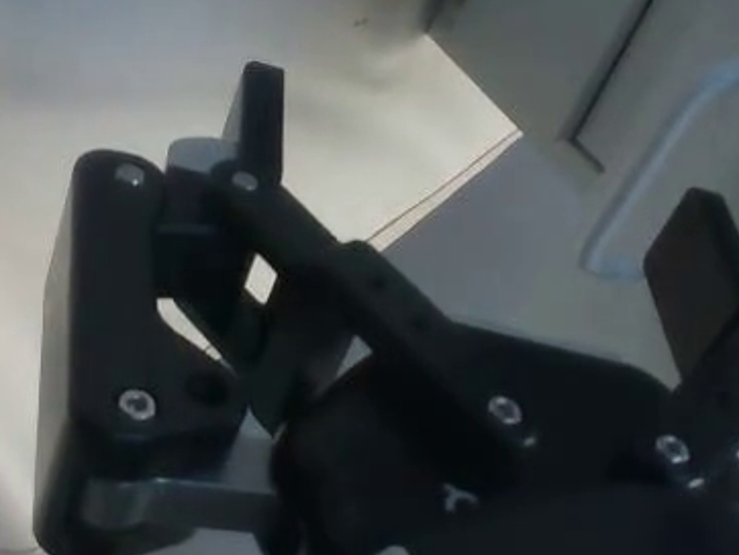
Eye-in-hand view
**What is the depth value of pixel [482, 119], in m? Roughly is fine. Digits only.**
0.71

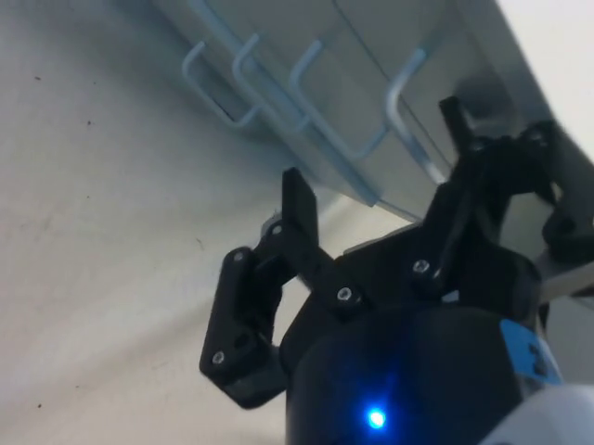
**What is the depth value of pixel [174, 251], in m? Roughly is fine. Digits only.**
0.52

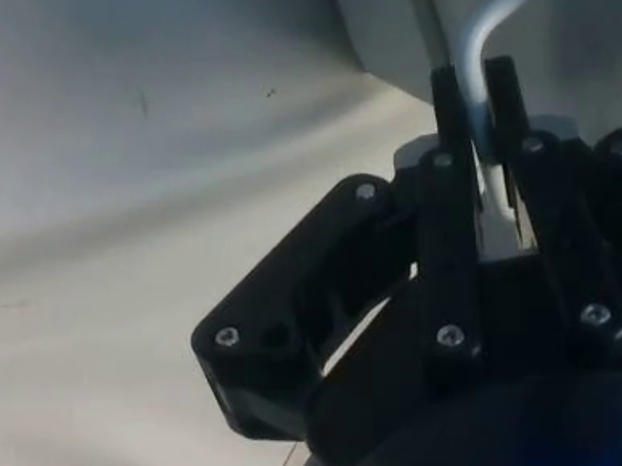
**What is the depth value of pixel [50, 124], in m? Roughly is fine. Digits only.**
0.50

